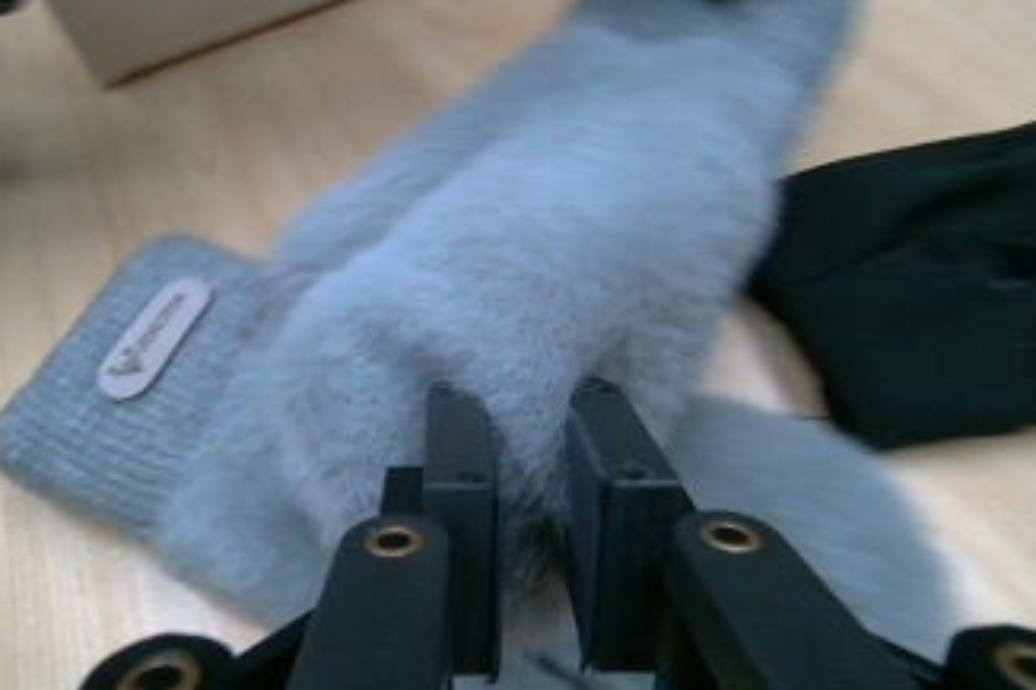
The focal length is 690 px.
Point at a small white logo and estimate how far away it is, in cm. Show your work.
Location: (135, 360)
Opposite edges: (109, 397), (197, 280)
Size in the image = sqrt((197 - 109)^2 + (397 - 280)^2) = 146 px
Physical size: about 3.9 cm
Distance = focal length * physical size / size in the image = 690 * 3.9 / 146 = 18.4 cm
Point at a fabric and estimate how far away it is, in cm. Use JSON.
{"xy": [945, 278], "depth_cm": 18.9}
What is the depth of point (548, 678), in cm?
13.3
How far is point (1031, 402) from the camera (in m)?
0.17
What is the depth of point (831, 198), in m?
0.21
